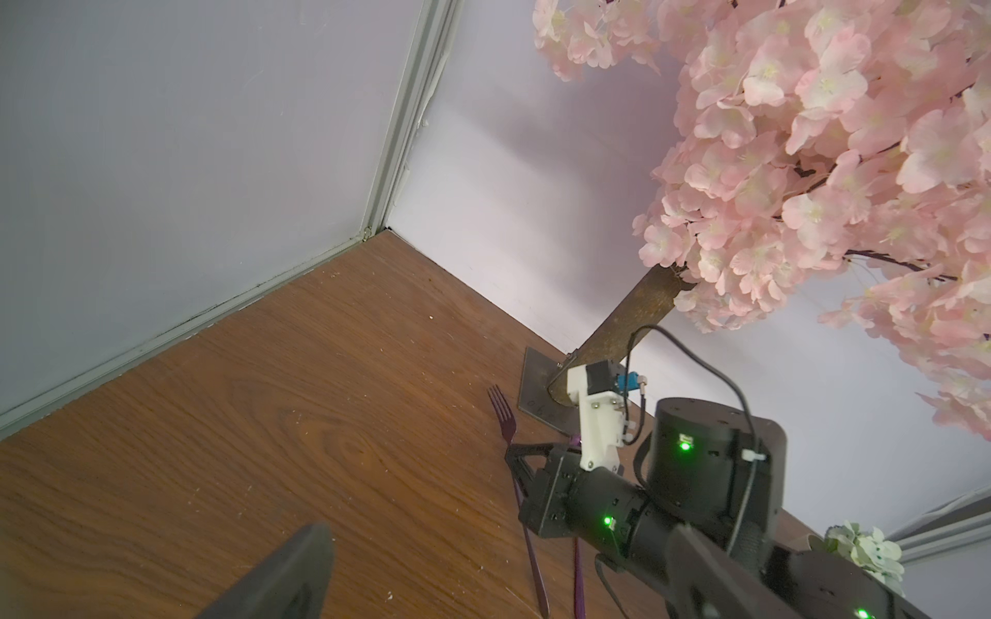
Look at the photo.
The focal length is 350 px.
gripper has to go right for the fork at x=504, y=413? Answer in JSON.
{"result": true}
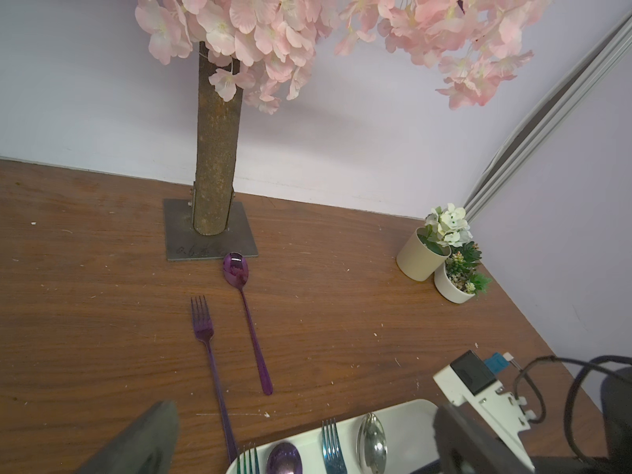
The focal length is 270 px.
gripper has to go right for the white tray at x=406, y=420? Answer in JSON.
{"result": true}
